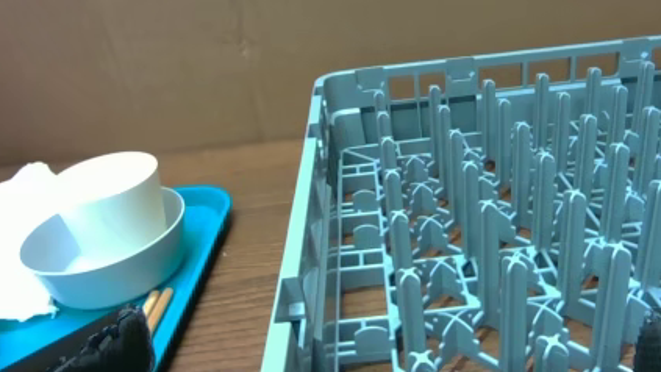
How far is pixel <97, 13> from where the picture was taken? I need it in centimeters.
59.3 centimeters

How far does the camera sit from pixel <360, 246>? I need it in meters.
0.403 meters

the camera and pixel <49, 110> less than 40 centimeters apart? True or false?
false

